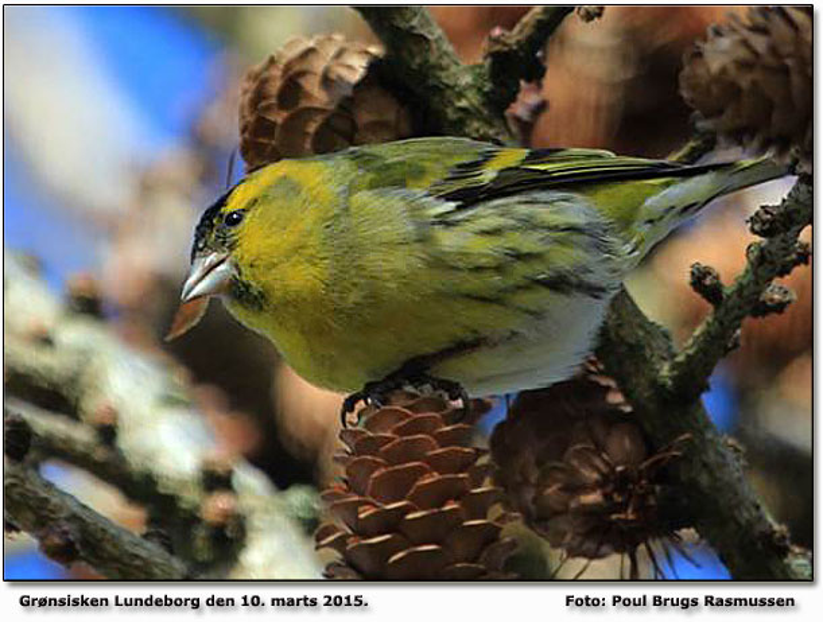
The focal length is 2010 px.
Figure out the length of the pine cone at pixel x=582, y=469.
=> 3.7 cm
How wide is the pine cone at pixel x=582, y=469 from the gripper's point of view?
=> 2.6 cm
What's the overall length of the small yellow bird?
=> 10.7 cm
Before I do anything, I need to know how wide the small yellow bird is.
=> 4.3 cm
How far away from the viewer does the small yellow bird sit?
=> 34.8 cm
